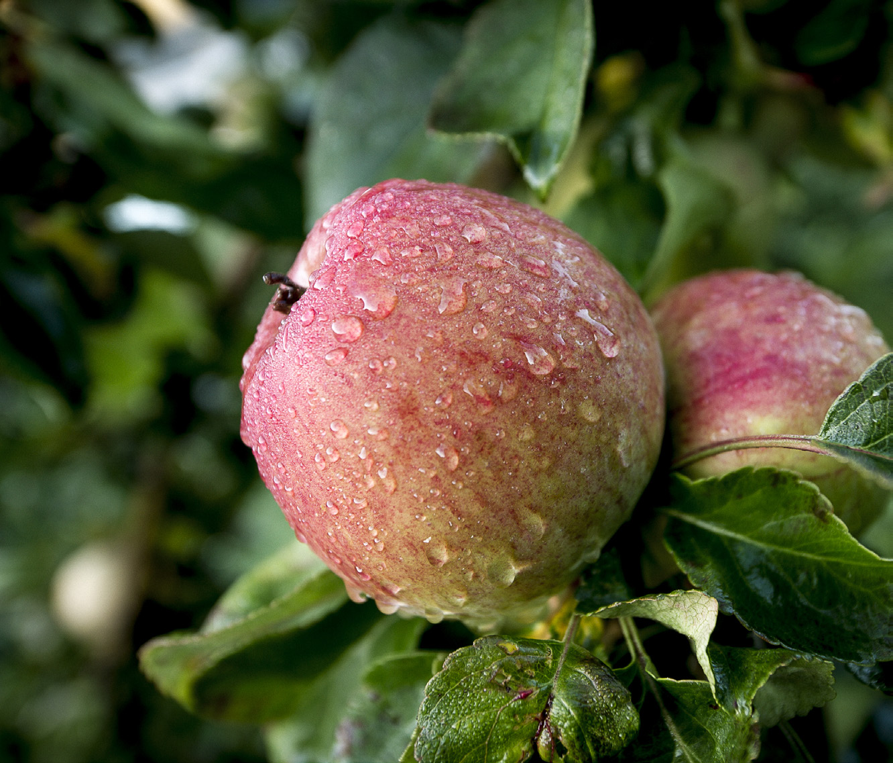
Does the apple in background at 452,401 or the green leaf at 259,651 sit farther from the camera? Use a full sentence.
Between the apple in background at 452,401 and the green leaf at 259,651, the one lying at greater depth is the green leaf.
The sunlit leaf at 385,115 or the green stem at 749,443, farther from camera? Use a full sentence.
Between the sunlit leaf at 385,115 and the green stem at 749,443, the more distant from the lens is the sunlit leaf.
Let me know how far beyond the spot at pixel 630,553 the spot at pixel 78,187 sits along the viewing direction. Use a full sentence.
From the viewpoint, the spot at pixel 78,187 is farther than the spot at pixel 630,553 by approximately 12.5 centimeters.
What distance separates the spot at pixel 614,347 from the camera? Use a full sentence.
From where the picture was taken, the spot at pixel 614,347 is about 16.9 centimeters away.
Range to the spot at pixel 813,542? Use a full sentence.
The distance between the lens and the spot at pixel 813,542 is 16.7 centimeters.
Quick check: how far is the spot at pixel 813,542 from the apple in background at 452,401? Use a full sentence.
The Euclidean distance from the spot at pixel 813,542 to the apple in background at 452,401 measures 6.0 centimeters.
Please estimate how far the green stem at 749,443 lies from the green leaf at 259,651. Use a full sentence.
A straight line from the green stem at 749,443 to the green leaf at 259,651 would be 10.5 centimeters long.
